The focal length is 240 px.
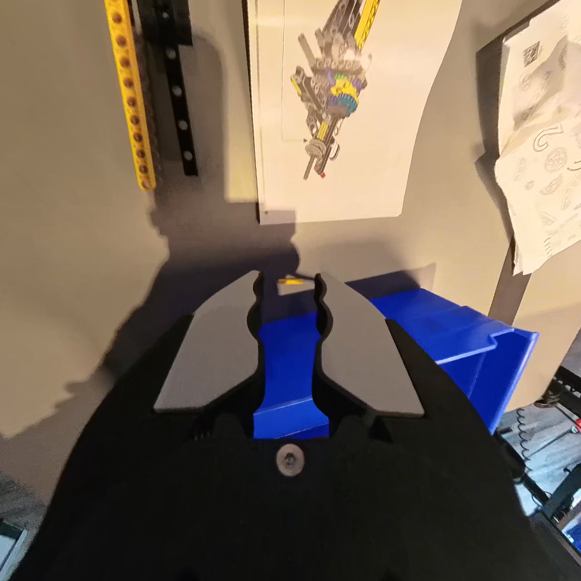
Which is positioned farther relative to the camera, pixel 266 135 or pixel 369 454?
pixel 266 135

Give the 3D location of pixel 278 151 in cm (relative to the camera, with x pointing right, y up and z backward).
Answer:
(-0.9, 9.9, -17.4)

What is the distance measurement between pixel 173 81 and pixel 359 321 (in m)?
0.163

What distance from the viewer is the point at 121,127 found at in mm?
151

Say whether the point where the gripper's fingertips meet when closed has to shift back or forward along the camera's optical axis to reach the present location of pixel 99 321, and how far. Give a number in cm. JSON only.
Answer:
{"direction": "forward", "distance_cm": 5.7}

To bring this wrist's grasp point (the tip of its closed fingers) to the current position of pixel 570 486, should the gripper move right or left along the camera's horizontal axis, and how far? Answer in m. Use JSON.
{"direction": "right", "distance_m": 1.759}

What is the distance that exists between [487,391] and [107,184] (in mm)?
344

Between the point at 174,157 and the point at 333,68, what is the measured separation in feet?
0.382

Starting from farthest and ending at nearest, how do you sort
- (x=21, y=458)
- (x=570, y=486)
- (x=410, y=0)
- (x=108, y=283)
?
(x=570, y=486) > (x=21, y=458) > (x=108, y=283) > (x=410, y=0)

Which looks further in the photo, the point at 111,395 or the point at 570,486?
the point at 570,486

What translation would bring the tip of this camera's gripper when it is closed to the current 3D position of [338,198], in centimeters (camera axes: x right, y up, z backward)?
(3.9, 6.6, -5.5)

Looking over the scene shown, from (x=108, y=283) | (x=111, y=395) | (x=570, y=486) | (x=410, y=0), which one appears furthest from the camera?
(x=570, y=486)

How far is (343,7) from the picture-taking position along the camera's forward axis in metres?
0.135

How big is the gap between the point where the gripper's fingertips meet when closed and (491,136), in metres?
0.219

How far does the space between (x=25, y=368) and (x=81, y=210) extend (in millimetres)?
150

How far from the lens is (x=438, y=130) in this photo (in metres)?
0.194

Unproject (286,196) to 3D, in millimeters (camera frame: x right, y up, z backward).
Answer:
(-3, 73, -189)

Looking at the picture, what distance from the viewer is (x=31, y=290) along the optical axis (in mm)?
180

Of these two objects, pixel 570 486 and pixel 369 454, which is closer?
pixel 369 454

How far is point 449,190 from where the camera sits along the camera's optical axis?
8.66 inches

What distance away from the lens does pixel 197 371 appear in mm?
72

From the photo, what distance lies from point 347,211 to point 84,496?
211 mm

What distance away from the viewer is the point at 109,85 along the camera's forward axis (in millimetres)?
141

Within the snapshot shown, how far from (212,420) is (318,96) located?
19.3 centimetres

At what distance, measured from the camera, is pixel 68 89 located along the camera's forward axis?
0.138 m

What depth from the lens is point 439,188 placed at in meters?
0.217

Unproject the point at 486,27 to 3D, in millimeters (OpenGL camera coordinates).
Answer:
(136, 183, -170)
